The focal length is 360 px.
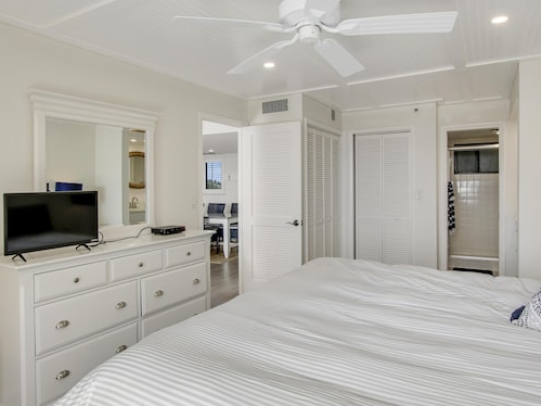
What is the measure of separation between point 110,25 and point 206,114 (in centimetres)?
159

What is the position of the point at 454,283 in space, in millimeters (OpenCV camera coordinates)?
(1133, 496, 2265)

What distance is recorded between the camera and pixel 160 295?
2.83 metres

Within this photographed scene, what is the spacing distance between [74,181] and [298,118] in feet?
8.32

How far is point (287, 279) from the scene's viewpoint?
7.80 ft

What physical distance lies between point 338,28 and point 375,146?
365 cm

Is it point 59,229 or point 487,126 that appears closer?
point 59,229

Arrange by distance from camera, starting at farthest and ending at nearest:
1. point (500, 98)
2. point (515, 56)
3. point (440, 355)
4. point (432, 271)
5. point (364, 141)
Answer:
point (364, 141), point (500, 98), point (515, 56), point (432, 271), point (440, 355)

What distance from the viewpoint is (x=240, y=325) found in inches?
64.1

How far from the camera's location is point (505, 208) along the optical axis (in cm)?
468

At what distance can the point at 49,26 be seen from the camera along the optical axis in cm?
234

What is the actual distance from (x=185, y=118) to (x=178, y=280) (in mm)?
1638

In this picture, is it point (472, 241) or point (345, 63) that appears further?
point (472, 241)

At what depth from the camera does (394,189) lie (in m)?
5.18

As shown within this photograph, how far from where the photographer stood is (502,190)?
4.69 meters

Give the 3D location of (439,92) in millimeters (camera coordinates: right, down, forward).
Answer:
(2000, -1306, 4285)

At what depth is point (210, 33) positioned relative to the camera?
251 cm

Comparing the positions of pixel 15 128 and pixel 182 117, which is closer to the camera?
pixel 15 128

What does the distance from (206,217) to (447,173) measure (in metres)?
4.60

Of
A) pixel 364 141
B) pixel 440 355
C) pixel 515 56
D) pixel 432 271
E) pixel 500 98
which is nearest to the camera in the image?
pixel 440 355

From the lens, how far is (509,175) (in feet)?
15.2

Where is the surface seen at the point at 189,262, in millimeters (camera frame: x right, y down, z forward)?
(-704, 508, 3114)

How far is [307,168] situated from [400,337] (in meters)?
2.98
